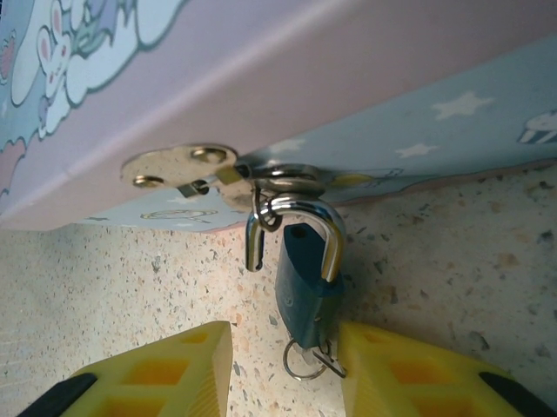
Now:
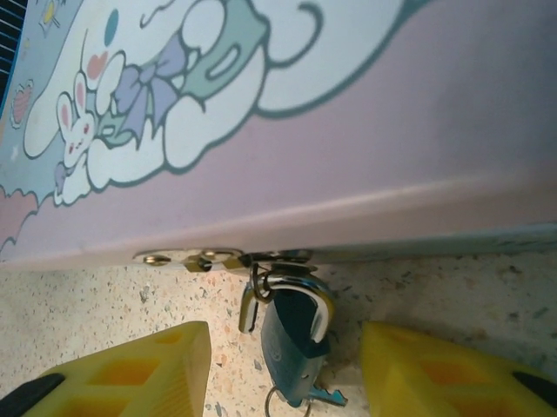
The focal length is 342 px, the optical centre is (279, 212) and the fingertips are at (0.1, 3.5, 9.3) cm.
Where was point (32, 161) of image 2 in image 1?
[19, 108]
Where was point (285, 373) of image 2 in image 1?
[299, 318]
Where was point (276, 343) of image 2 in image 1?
[288, 287]
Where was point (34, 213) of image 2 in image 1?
[22, 156]
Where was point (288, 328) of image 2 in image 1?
[299, 269]
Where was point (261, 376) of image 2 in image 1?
[277, 331]
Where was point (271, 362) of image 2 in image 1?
[284, 310]
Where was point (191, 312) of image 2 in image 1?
[202, 275]
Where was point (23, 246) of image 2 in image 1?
[15, 191]
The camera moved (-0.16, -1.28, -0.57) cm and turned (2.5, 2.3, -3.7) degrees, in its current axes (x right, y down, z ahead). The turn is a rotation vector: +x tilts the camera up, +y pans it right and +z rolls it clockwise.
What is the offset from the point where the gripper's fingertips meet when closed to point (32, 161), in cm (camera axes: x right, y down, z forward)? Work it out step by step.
Match in image 1: (19, 108)
Lens distortion: small
With the camera's turn undone = (19, 108) rotated by (-2.5, -2.3, 3.7) degrees = (7, 104)
Shift in y = 104 − 161 = -57 px
Pixels from centre = 104 − 212 = -108 px
Depth = (focal length × move down − pixels from centre × move ahead) ÷ shift = (342 × (-1.28) − (-108) × (-0.57)) ÷ (-57) = (-437.76 − 61.56) ÷ (-57) = -499.32 ÷ (-57) = 8.8 cm
Right of the camera = (x − centre x) × depth ÷ focal length = (32 − 279) × 8.8 ÷ 342 = -6.4 cm
Down from the camera = (y − centre y) × depth ÷ focal length = (161 − 212) × 8.8 ÷ 342 = -1.3 cm
Offset = (right, down, depth) − fingertips = (-6.4, -1.3, 8.8) − (0.1, 3.5, 9.3) = (-6.5, -4.8, -0.5) cm
Between the fingers? no
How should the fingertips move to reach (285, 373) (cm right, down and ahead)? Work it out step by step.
Match in image 1: (299, 318)
Lens distortion: small
With the camera's turn undone = (299, 318) rotated by (-2.5, -2.3, 3.7) degrees = (278, 335)
Shift in y = 335 − 373 = -38 px
Pixels from centre = 335 − 212 = 123 px
Depth = (focal length × move down − pixels from centre × move ahead) ÷ shift = (342 × (-1.28) − 123 × (-0.57)) ÷ (-38) = (-437.76 − (-70.11)) ÷ (-38) = -367.65 ÷ (-38) = 9.7 cm
Right of the camera = (x − centre x) × depth ÷ focal length = (285 − 279) × 9.7 ÷ 342 = 0.2 cm
Down from the camera = (y − centre y) × depth ÷ focal length = (373 − 212) × 9.7 ÷ 342 = 4.6 cm
Offset = (right, down, depth) − fingertips = (0.2, 4.6, 9.7) − (0.1, 3.5, 9.3) = (0.1, 1.1, 0.4) cm
Between the fingers? maybe
